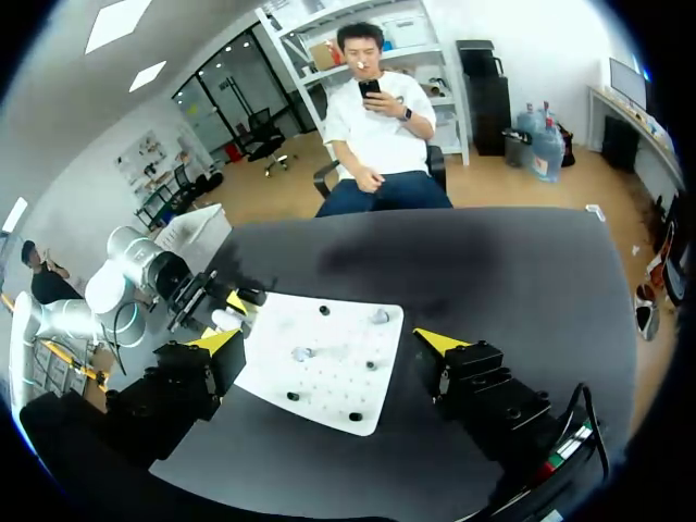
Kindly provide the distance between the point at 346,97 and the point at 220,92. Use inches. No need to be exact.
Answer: Approximately 153 in
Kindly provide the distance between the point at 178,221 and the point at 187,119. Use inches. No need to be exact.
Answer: Approximately 191 in
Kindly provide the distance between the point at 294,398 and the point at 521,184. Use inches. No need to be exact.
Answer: Approximately 73 in
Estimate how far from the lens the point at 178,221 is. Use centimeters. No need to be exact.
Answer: Approximately 69 cm
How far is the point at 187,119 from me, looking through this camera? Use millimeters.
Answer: Approximately 3606 mm
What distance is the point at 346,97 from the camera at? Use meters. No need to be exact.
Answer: Approximately 0.90 m
